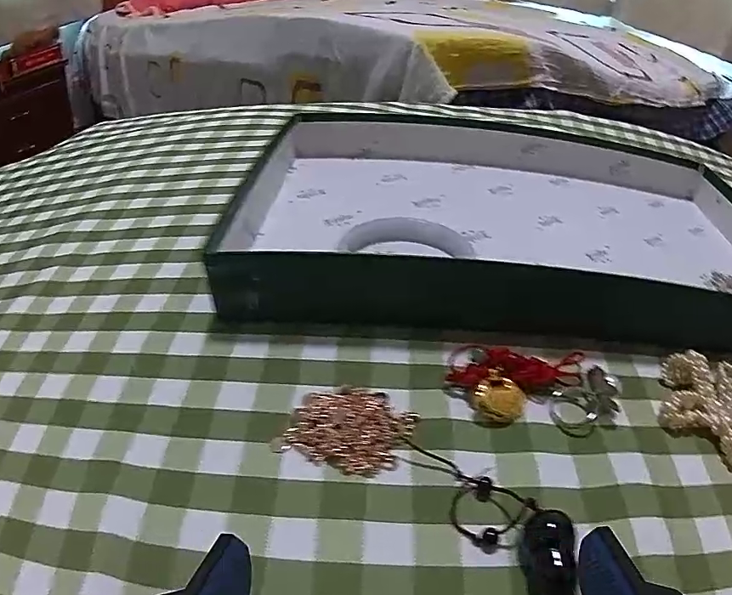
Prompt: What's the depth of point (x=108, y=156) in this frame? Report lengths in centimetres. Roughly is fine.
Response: 43 centimeters

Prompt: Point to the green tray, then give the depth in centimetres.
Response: (x=495, y=301), 21 centimeters

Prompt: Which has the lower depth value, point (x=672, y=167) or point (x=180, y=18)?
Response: Point (x=672, y=167)

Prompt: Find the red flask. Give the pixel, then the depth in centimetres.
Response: No red flask in this image

